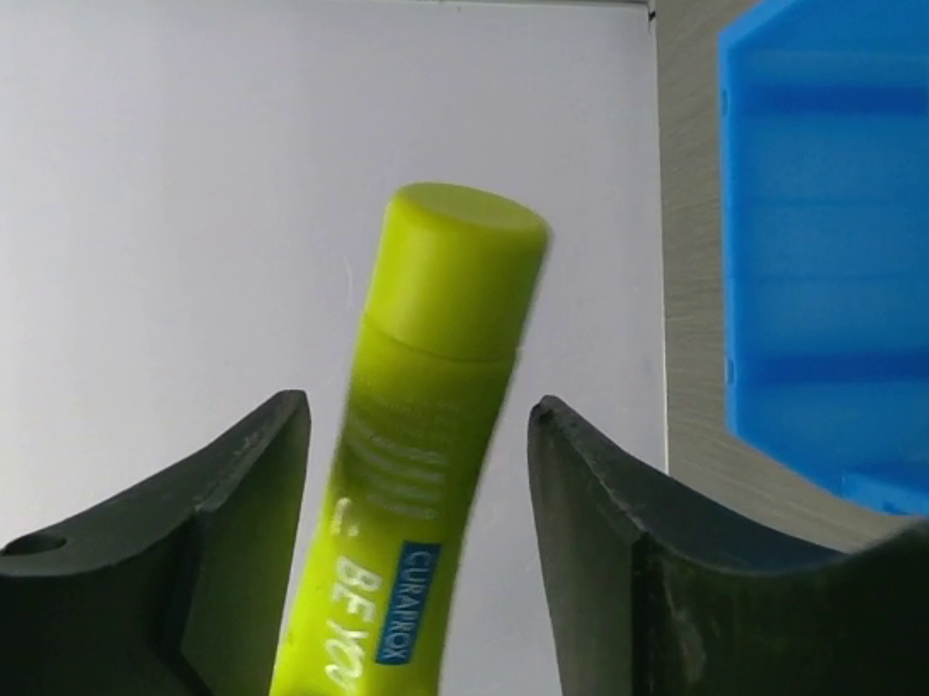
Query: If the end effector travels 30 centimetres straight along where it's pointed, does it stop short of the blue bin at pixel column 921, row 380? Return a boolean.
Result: false
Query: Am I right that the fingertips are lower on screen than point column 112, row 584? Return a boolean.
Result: false
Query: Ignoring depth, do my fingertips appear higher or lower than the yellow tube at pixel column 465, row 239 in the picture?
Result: lower
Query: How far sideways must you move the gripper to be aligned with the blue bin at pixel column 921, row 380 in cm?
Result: right: 25.5 centimetres
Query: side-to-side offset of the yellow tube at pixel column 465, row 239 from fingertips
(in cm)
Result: right: 0.9 centimetres
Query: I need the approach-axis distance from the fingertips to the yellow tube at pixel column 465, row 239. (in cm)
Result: approx. 0.6 centimetres
